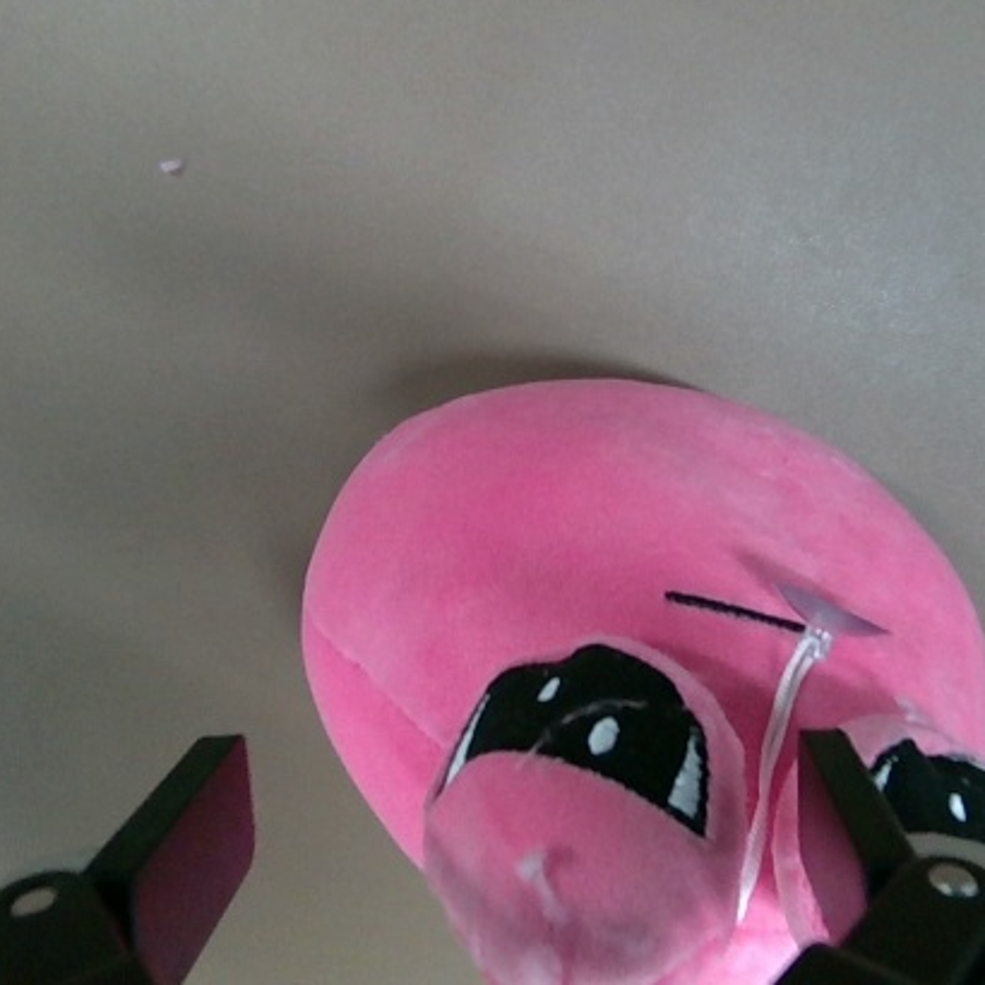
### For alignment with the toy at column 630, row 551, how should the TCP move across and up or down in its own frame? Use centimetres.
Move 2.0 centimetres right and 2.7 centimetres up.

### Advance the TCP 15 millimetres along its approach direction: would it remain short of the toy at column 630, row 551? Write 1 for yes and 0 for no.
1

